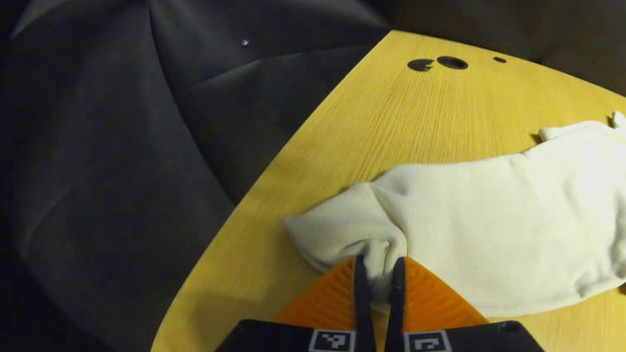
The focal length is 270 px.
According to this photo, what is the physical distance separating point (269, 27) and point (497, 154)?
0.436 m

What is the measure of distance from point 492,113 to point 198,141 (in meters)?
0.520

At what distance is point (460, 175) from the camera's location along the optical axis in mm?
191

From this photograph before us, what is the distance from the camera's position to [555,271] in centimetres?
11.8

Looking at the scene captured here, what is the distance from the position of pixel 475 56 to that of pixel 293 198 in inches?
17.12

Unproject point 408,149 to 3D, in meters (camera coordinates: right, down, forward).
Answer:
(0.087, -0.027, 0.230)

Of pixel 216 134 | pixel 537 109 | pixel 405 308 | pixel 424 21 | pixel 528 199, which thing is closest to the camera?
pixel 405 308

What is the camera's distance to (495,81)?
0.306 metres

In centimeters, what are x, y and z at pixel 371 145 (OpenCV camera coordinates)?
(5.3, -3.2, 23.8)

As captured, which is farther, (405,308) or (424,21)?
(424,21)

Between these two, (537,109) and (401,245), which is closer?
(401,245)

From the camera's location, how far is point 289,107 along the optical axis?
0.520m

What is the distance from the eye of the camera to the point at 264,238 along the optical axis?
179 millimetres

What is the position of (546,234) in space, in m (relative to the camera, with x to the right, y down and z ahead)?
(0.171, 0.060, 0.140)

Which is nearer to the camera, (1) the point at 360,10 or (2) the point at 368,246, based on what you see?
(2) the point at 368,246

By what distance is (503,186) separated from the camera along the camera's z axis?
7.01 inches

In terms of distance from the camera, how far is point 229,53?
16.64 inches

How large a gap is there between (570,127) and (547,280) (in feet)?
0.785

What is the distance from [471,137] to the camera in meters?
0.231

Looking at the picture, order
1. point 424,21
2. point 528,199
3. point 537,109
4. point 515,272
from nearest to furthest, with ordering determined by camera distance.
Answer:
point 515,272 → point 528,199 → point 537,109 → point 424,21

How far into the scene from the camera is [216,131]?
0.509 metres

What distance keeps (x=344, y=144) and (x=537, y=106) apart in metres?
0.287

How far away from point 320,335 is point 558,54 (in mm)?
606
